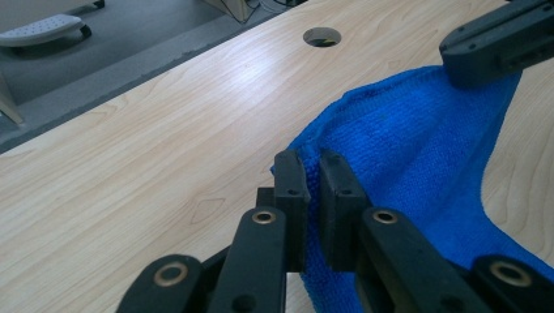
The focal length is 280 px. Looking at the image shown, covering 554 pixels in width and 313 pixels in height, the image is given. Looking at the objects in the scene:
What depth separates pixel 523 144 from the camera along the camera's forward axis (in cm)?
24.7

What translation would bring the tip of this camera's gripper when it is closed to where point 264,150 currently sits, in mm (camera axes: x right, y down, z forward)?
(-21, -13, 140)

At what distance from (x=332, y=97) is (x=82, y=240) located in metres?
0.252

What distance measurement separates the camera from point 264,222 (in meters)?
0.068

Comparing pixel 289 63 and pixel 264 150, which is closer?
pixel 264 150

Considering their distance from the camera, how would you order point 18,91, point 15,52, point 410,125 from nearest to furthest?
point 410,125 < point 18,91 < point 15,52

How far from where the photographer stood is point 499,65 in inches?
4.83

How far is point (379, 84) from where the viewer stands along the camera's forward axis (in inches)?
5.17

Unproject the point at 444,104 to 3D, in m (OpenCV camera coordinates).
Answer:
(0.077, -0.024, 0.130)

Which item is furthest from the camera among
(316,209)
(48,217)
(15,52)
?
(15,52)

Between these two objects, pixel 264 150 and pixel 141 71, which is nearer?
pixel 264 150

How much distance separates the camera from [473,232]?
0.587ft

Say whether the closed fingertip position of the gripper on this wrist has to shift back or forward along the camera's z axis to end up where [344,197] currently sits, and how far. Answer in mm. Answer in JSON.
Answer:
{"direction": "back", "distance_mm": 40}

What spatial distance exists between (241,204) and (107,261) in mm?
102

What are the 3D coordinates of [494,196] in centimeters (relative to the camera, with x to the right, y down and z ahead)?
(16.8, 3.1, 21.7)

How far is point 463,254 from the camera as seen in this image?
6.84 inches

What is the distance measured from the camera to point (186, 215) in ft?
0.718

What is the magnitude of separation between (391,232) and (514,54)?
0.368 feet

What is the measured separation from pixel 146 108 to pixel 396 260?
298 mm

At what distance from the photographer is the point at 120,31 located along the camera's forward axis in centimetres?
151.7

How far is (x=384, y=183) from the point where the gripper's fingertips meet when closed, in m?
0.034

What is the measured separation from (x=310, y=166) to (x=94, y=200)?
0.213m

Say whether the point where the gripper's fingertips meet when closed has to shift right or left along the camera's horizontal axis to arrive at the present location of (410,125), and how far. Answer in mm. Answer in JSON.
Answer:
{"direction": "right", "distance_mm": 46}

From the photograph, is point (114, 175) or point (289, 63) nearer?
point (114, 175)

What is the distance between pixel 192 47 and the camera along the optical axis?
1.410 meters

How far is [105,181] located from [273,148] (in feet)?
0.485

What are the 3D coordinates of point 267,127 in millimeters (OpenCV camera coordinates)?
(-10, -28, 272)
